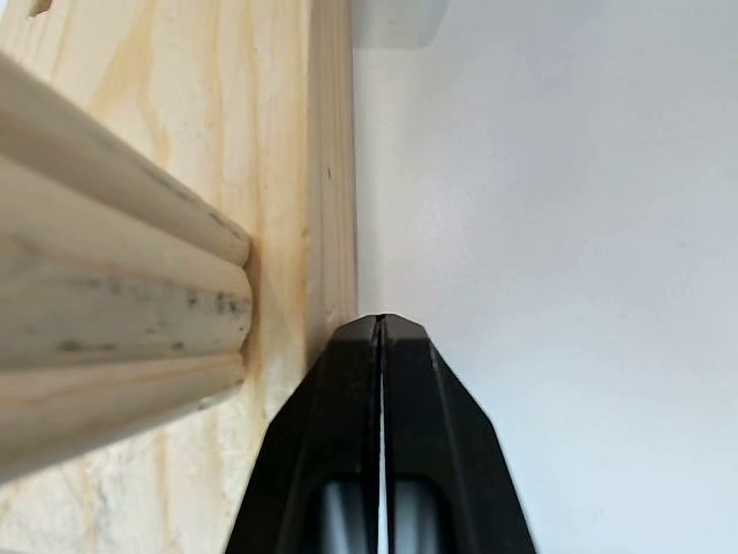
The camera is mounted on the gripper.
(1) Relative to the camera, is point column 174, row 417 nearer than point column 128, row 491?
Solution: Yes.
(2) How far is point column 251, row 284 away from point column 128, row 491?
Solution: 2.5 inches.
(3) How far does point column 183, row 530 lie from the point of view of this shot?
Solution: 3.5 inches.
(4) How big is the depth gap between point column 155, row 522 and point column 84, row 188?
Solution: 1.5 inches.
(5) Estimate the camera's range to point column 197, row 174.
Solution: 3.9 inches.
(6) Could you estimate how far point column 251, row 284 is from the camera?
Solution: 3.6 inches.
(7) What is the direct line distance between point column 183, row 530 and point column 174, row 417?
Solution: 1.6 inches.
